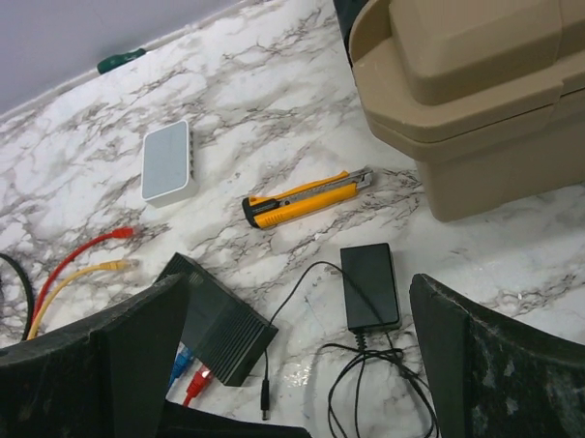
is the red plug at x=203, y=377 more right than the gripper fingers no
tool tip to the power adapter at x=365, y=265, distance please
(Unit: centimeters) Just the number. 18.8
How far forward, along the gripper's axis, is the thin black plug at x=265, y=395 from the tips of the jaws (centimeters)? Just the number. 3.0
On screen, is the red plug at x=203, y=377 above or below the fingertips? below
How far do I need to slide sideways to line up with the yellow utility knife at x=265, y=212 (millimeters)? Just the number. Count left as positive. 43
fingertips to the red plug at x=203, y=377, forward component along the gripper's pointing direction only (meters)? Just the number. 0.048
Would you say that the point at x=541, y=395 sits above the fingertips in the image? no
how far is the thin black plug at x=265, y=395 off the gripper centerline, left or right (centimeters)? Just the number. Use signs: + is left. 3.7
